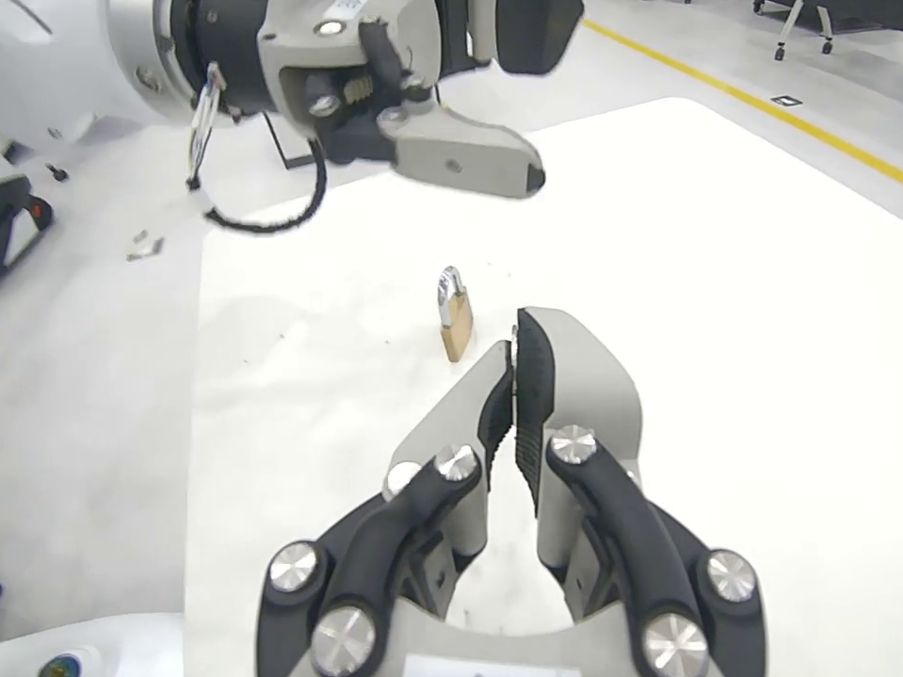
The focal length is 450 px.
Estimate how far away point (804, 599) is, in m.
0.200
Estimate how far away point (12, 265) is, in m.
1.775
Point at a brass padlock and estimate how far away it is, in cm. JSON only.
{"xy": [450, 297], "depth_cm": 31.4}
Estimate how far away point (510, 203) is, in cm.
45.0
